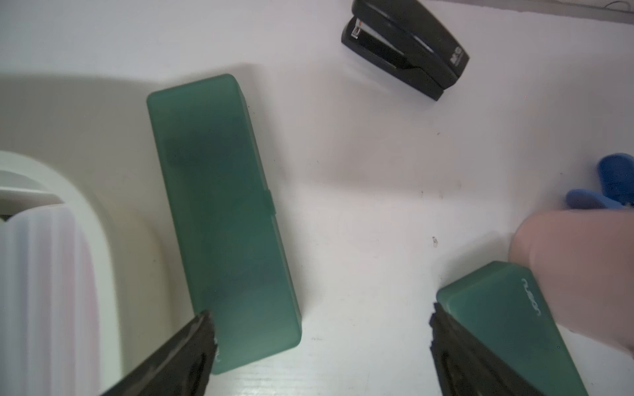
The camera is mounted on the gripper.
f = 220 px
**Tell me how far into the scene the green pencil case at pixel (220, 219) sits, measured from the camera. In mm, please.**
It's about 163mm away.

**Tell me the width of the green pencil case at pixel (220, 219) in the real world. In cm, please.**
7.3cm wide.

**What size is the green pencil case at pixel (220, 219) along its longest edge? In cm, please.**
It's 19.8cm long.

